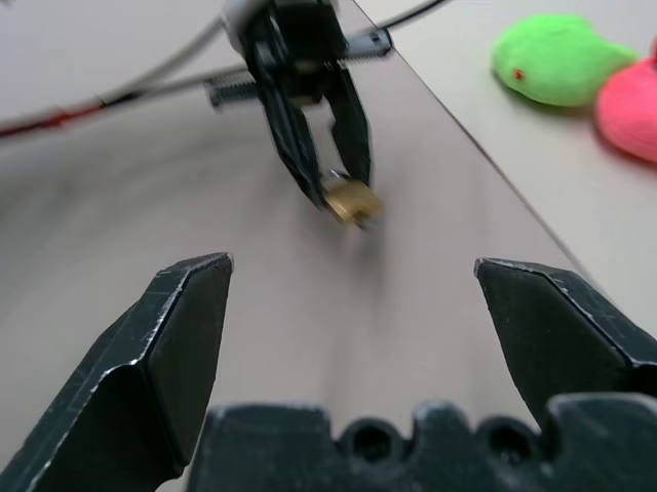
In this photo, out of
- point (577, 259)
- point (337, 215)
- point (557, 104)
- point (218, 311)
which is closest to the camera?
point (218, 311)

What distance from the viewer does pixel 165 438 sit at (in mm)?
63

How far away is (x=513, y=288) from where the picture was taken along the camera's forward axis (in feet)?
0.29

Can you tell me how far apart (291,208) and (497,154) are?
0.16m

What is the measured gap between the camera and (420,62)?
0.36 m

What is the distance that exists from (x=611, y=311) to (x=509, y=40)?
0.34 metres

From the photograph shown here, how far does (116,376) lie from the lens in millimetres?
57

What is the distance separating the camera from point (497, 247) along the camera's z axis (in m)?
0.25

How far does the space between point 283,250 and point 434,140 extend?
0.485 ft

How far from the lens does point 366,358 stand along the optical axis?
0.677 ft

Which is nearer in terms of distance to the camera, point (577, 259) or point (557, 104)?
point (577, 259)

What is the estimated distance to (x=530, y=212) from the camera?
0.877 ft

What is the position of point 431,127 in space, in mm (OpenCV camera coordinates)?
(81, -91, 311)

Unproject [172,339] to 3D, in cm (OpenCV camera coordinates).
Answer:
(-2.5, 1.5, 6.6)

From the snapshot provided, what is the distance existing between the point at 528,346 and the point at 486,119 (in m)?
0.28

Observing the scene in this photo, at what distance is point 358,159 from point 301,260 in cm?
6.7

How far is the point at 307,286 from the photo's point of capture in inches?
8.98

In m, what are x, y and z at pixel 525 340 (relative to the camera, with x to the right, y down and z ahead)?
(0.041, 0.020, 0.083)

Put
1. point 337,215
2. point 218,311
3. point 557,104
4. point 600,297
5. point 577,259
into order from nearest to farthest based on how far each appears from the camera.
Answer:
point 600,297 → point 218,311 → point 337,215 → point 577,259 → point 557,104

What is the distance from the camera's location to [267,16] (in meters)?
0.20

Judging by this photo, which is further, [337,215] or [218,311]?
[337,215]

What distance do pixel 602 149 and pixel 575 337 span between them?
302 millimetres
